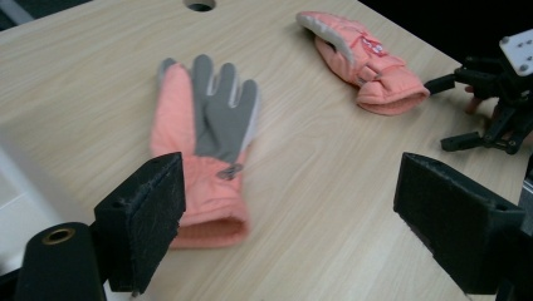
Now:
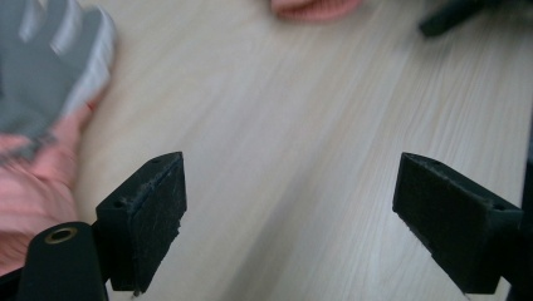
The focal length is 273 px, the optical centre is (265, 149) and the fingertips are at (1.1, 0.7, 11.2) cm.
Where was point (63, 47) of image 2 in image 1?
[232, 102]
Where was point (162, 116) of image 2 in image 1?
[284, 160]
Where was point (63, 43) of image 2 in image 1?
[232, 100]
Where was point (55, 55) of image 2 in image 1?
[230, 109]
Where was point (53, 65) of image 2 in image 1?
[232, 117]
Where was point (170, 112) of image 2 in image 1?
[289, 159]
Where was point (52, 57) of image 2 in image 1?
[229, 110]
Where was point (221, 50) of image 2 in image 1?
[321, 122]
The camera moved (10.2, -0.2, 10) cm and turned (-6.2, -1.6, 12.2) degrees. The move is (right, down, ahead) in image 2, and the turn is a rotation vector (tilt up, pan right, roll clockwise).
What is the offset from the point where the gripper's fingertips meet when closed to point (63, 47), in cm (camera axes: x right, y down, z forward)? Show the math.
Match in image 1: (232, 102)
Lens distortion: small
With the camera's turn undone = (232, 102) rotated by (6.2, 1.6, -12.2) degrees = (226, 79)
Disparity in x = 226 − 63 = 163 px
Pixels from centre = 226 − 265 = -39 px
Depth = (focal length × move right − pixels from centre × move ahead) ÷ disparity = (273 × 10.2 − (-39) × 10) ÷ 163 = (2784.6 − (-390)) ÷ 163 = 3174.6 ÷ 163 = 19.5 cm
Right of the camera ≈ -14.6 cm
Down from the camera ≈ -7.4 cm
From the fingertips = (right, down, depth) − fingertips = (-14.6, -7.4, 19.5) − (1.1, 0.7, 11.2) = (-15.7, -8.1, 8.3) cm
Would closing now pinch that exact spot? no
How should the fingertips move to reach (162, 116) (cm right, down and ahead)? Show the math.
Match in image 1: (284, 160)
Lens distortion: small
With the camera's turn undone = (284, 160) rotated by (6.2, 1.6, -12.2) degrees = (290, 126)
Disparity in x = 290 − 162 = 128 px
Pixels from centre = 290 − 265 = 25 px
Depth = (focal length × move right − pixels from centre × move ahead) ÷ disparity = (273 × 10.2 − 25 × 10) ÷ 128 = (2784.6 − 250) ÷ 128 = 2534.6 ÷ 128 = 19.8 cm
Right of the camera = (x − centre x) × depth ÷ focal length = (162 − 265) × 19.8 ÷ 273 = -7.5 cm
Down from the camera = (y − centre y) × depth ÷ focal length = (116 − 149) × 19.8 ÷ 273 = -2.4 cm
From the fingertips = (right, down, depth) − fingertips = (-7.5, -2.4, 19.8) − (1.1, 0.7, 11.2) = (-8.6, -3.1, 8.6) cm
Would closing now pinch that exact spot? no
